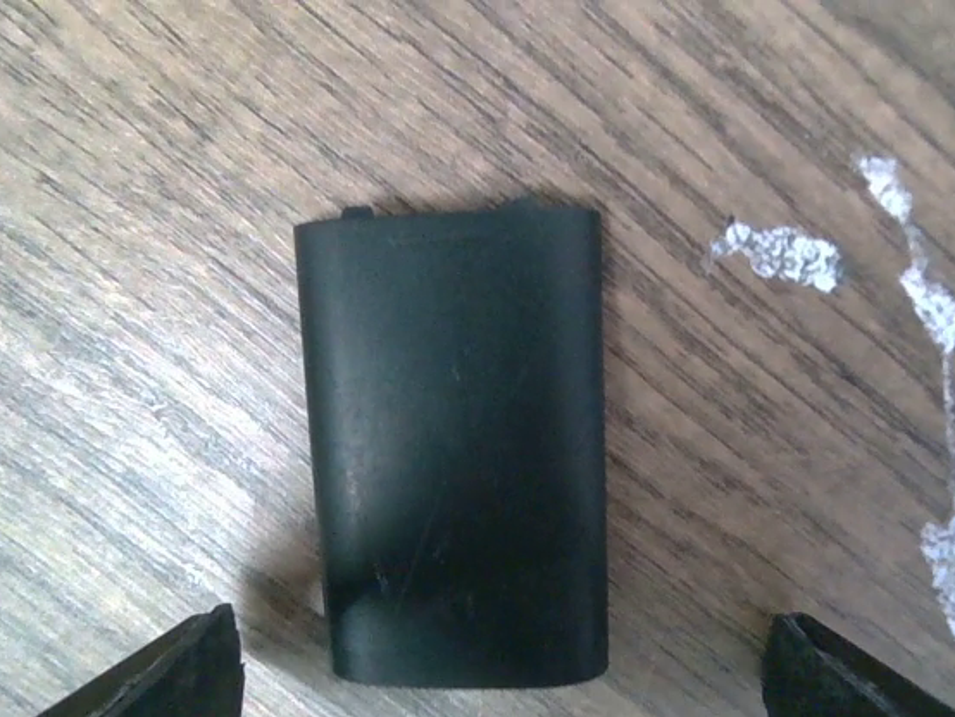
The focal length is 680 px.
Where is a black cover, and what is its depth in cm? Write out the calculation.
Position in the image: (454, 445)
Edge pixels: (446, 213), (470, 688)
Apparent size = √((470 - 446)² + (688 - 213)²) = 476 px
Physical size ≈ 6.1 cm
Distance from the camera = focal length · physical size / apparent size = 680 · 6.1 / 476 = 8.7 cm
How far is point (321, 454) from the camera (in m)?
0.09
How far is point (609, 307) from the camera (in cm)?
8.8
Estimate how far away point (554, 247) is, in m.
0.08
